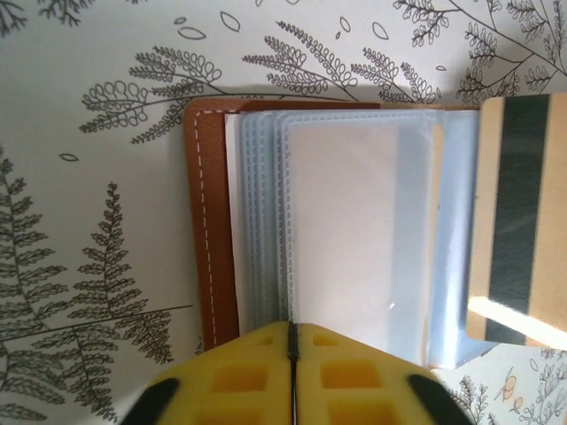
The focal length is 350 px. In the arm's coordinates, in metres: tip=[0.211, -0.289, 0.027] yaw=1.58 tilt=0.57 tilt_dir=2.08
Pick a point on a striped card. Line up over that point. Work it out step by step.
Striped card: at (518, 221)
Where the gripper would land: (271, 318)
Error right in the picture ~ 0.071 m
Error up in the picture ~ 0.027 m
Picture right, in the arm's axes = (cos(yaw), sin(yaw)) = (cos(1.58), sin(1.58)) = (-0.009, 1.000)
Picture up, in the arm's axes = (-sin(yaw), cos(yaw)) = (-1.000, -0.009)
Move = error right * picture right + error up * picture up = 0.071 * (-0.009, 1.000) + 0.027 * (-1.000, -0.009) = (-0.028, 0.071) m
Goal = tip + move = (0.211, -0.289) + (-0.028, 0.071) = (0.183, -0.218) m
Distance to move = sqrt((-0.028)**2 + 0.071**2) = 0.076 m
Lined up already (within 0.02 m)? 0.076 >= 0.02, so no
